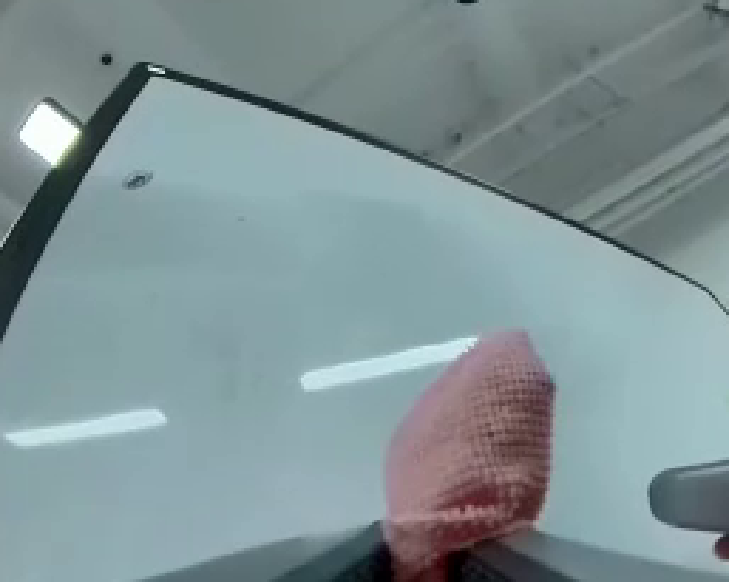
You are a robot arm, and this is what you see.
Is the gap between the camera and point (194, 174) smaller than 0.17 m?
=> no
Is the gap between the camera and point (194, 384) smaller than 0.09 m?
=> no
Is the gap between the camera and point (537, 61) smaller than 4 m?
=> yes
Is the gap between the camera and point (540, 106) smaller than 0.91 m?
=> no
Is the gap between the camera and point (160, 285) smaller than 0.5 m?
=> yes
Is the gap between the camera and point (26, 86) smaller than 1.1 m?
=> no
